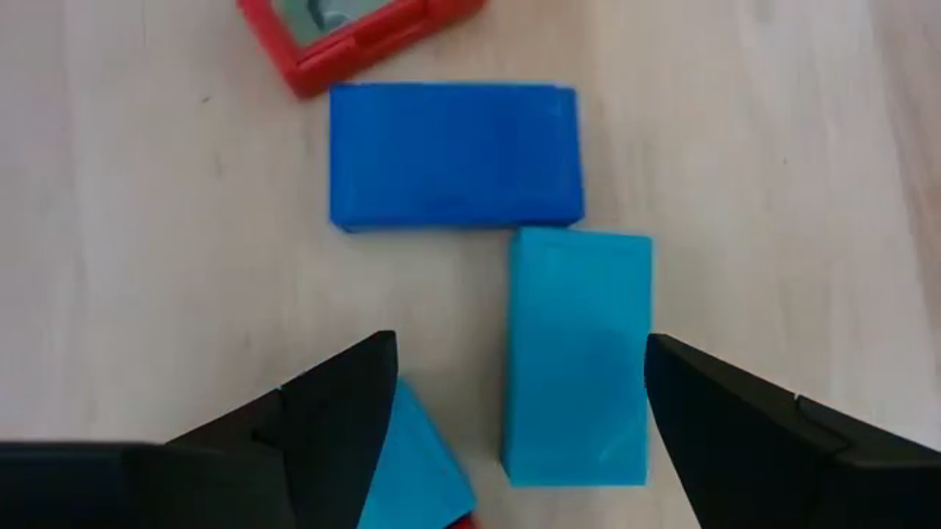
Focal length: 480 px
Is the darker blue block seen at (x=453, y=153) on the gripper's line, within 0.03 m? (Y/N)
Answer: N
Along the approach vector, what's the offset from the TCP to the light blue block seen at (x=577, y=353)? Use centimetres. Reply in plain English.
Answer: Measured along the approach axis, the fingertips are short of the light blue block seen at (x=577, y=353) by 0.7 cm.
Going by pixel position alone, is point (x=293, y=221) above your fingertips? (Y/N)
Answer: Y.
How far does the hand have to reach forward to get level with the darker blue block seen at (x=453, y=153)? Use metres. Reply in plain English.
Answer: The darker blue block seen at (x=453, y=153) lies ahead of the gripper tips, along the gripper axis, by 0.023 m.
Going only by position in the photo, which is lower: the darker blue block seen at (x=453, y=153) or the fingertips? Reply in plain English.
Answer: The fingertips are lower in the photo.
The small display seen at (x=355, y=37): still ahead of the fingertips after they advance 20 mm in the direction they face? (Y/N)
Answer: Y
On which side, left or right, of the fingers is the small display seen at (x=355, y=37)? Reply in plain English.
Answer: The small display seen at (x=355, y=37) is positioned to the gripper's left.
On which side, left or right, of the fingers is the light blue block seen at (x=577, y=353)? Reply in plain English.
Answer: The side of the gripper that the light blue block seen at (x=577, y=353) is on is the right.
